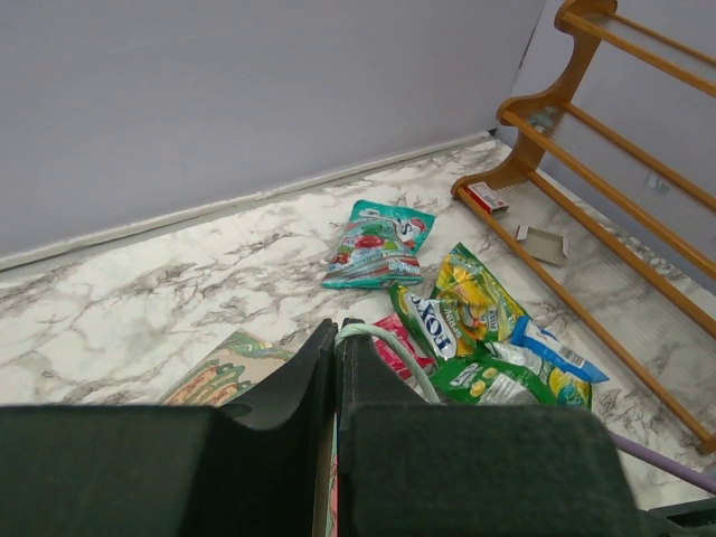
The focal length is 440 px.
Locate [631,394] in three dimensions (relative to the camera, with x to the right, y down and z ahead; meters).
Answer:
(0.330, 0.147, 0.532)

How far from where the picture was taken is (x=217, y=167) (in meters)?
0.632

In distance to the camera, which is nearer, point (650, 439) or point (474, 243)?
point (650, 439)

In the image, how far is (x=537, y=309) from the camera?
1.989 ft

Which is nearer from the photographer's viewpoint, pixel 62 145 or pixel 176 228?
pixel 62 145

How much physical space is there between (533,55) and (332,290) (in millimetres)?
630

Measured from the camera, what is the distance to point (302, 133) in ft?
2.224

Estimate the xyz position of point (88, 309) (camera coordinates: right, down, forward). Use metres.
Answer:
(-0.321, 0.041, 0.510)

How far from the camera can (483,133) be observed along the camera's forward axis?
93.4cm

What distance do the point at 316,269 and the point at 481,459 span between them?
57.6cm

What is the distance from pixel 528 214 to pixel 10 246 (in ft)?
2.474

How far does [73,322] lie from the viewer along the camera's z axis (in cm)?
49.5

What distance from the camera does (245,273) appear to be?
1.898 ft

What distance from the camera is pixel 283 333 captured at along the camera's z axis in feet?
1.718

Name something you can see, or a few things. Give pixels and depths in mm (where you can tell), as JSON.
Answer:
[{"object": "cardboard scrap", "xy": [546, 244], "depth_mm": 682}, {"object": "small red-and-white box", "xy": [487, 197], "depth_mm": 719}, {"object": "string handle", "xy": [393, 342]}, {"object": "orange wooden rack", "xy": [604, 145], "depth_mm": 633}]

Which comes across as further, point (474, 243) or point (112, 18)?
point (474, 243)

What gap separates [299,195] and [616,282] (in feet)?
1.672

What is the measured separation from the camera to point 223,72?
21.37 inches
